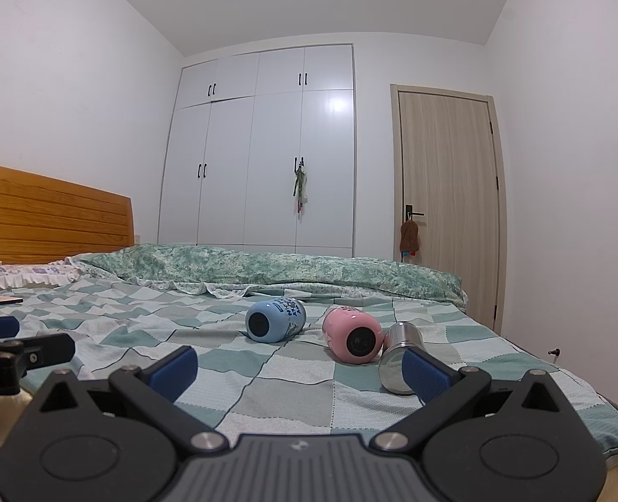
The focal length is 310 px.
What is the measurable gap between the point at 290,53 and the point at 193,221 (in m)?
1.809

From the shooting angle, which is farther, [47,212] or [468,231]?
[468,231]

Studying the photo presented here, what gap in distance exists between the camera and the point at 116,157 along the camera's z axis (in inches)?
81.19

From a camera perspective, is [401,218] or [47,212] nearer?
[47,212]

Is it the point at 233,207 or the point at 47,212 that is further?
the point at 233,207

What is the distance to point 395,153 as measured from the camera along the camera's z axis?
233.1 centimetres

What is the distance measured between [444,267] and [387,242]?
484mm

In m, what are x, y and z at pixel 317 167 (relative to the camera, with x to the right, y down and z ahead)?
(0.069, -0.661, 2.431)

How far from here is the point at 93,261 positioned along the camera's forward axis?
1.301m

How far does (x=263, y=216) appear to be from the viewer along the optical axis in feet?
8.151

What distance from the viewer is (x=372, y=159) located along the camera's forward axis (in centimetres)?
236.0

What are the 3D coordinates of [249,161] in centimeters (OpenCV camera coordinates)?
(-49.4, -75.7, 253.2)

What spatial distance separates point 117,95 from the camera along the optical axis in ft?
6.369

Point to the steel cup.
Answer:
[397, 361]

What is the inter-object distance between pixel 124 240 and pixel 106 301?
1498mm

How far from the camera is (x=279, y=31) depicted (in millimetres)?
2485

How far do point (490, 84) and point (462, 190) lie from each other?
44.65 inches

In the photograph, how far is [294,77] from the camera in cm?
250.9
